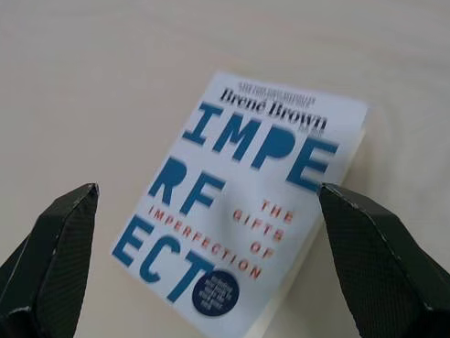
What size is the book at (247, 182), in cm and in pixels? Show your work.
Real size ~ 20.7 cm
Endpoints: (177, 310), (299, 89)
Apparent size = sqrt((299 - 177)**2 + (310 - 89)**2) = 252 px
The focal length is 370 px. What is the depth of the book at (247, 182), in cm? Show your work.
Distance from the camera = focal length * real size / apparent size = 370 * 20.7 / 252 = 30.4 cm
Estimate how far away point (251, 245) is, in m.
0.278
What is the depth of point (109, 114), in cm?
42.6
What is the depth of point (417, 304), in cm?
6.6
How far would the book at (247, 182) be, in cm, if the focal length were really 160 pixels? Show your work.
Distance from the camera = focal length * real size / apparent size = 160 * 20.7 / 252 = 13.1 cm
